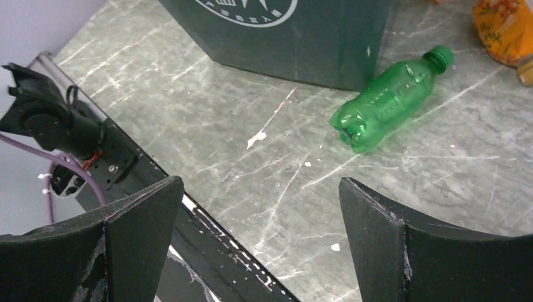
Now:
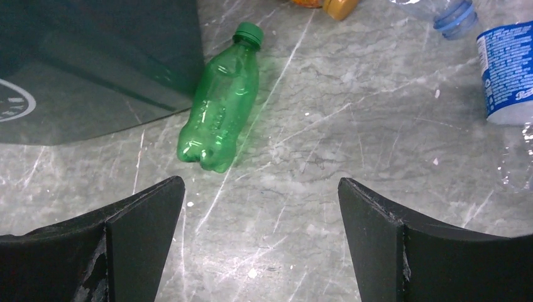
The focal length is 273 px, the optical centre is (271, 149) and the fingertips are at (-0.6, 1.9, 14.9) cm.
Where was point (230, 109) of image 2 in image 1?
[402, 106]
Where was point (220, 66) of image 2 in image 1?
[409, 69]
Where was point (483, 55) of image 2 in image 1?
out of view
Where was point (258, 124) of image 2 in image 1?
[402, 132]
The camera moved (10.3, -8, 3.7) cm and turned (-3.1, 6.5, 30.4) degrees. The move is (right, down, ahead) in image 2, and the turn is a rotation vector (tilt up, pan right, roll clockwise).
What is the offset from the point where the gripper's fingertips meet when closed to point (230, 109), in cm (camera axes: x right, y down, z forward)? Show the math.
Same point in image 1: (402, 106)
Lens distortion: small
With the camera's turn undone = (402, 106) rotated by (3.1, -6.5, -30.4) degrees = (327, 42)
Parallax in x = 327 − 230 = 97 px
Pixels from centre = 327 − 271 = 56 px
Depth = (focal length × move right − pixels from centre × move ahead) / parallax = (273 × 10.3 − 56 × 3.7) / 97 = (2811.9 − 207.2) / 97 = 2604.7 / 97 = 26.9 cm
Right of the camera = (x − centre x) × depth / focal length = (230 − 271) × 26.9 / 273 = -4.0 cm
Down from the camera = (y − centre y) × depth / focal length = (109 − 149) × 26.9 / 273 = -3.9 cm
Offset = (right, down, depth) − fingertips = (-4.0, -3.9, 26.9) − (-0.6, 1.9, 14.9) = (-3.4, -5.8, 12.0) cm
Between the fingers? no
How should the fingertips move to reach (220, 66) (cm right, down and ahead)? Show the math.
Same point in image 1: (409, 69)
Lens distortion: small
With the camera's turn undone = (409, 69) rotated by (3.1, -6.5, -30.4) degrees = (315, 6)
Parallax in x = 315 − 220 = 95 px
Pixels from centre = 315 − 271 = 44 px
Depth = (focal length × move right − pixels from centre × move ahead) / parallax = (273 × 10.3 − 44 × 3.7) / 95 = (2811.9 − 162.8) / 95 = 2649.1 / 95 = 27.9 cm
Right of the camera = (x − centre x) × depth / focal length = (220 − 271) × 27.9 / 273 = -5.2 cm
Down from the camera = (y − centre y) × depth / focal length = (66 − 149) × 27.9 / 273 = -8.5 cm
Offset = (right, down, depth) − fingertips = (-5.2, -8.5, 27.9) − (-0.6, 1.9, 14.9) = (-4.6, -10.4, 13.0) cm
Between the fingers? no
